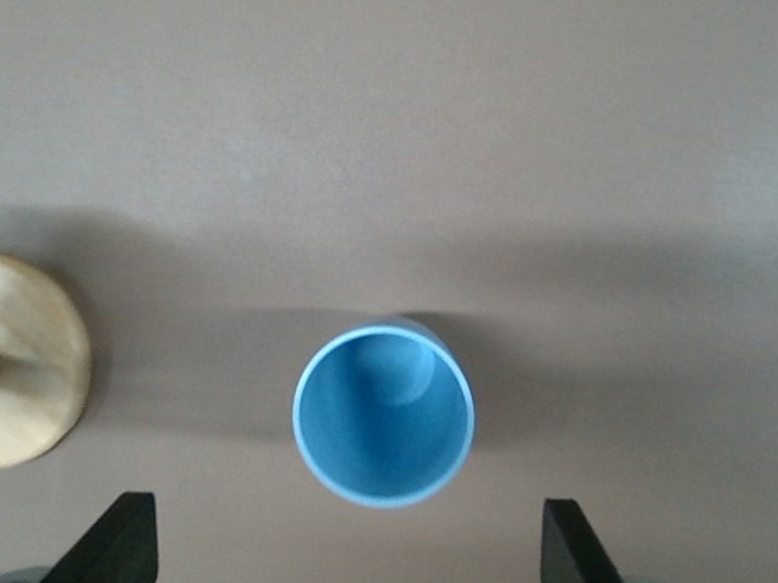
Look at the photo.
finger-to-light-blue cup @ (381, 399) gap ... 0.220 meters.
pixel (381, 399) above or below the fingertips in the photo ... Above.
